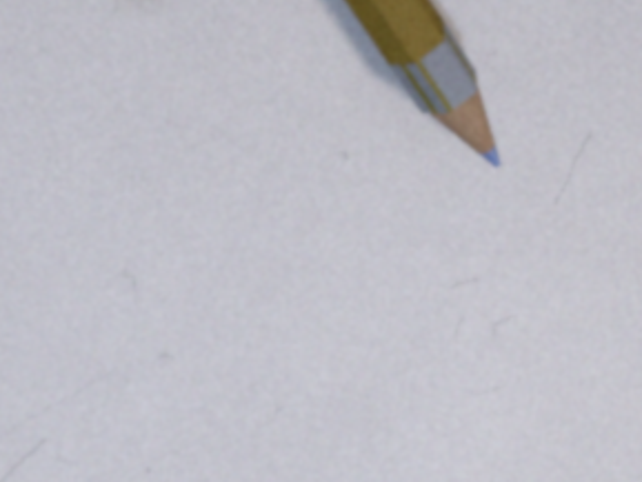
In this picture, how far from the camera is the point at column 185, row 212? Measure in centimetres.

Looks like 17.4 cm.

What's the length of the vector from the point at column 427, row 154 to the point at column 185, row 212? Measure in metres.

That's roughly 0.038 m.

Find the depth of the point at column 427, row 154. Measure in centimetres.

Roughly 18.4 cm.

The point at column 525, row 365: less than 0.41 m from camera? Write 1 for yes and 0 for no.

1

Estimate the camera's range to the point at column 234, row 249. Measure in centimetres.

Maybe 17.9 cm.

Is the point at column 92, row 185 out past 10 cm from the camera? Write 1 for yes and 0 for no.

1

